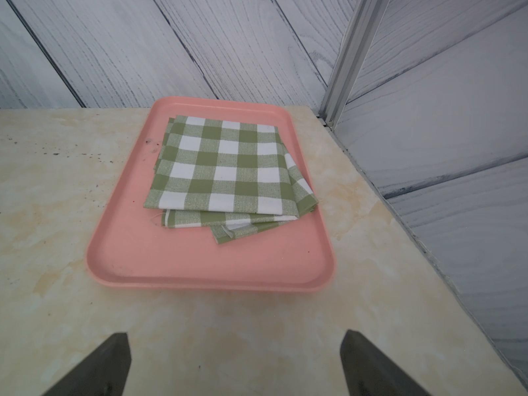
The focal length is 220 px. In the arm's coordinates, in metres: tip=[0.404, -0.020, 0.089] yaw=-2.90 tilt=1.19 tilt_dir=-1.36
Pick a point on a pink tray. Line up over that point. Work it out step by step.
Pink tray: at (130, 246)
Where the gripper would land: (228, 369)
Offset right in the image ≈ -0.092 m
Offset up in the image ≈ 0.085 m
Image right, in the arm's axes = (cos(yaw), sin(yaw)) = (cos(-2.90), sin(-2.90)) = (-0.971, -0.239)
Image up, in the arm's axes = (-sin(yaw), cos(yaw)) = (0.239, -0.971)
Move = offset right × image right + offset up × image up = -0.092 × (-0.971, -0.239) + 0.085 × (0.239, -0.971) = (0.110, -0.061) m
Goal = tip + move = (0.404, -0.020) + (0.110, -0.061) = (0.514, -0.081) m
Length of the move = √(0.110² + (-0.061)²) = 0.126 m
Lined up already (within 0.02 m)? 0.126 ≥ 0.02, so no
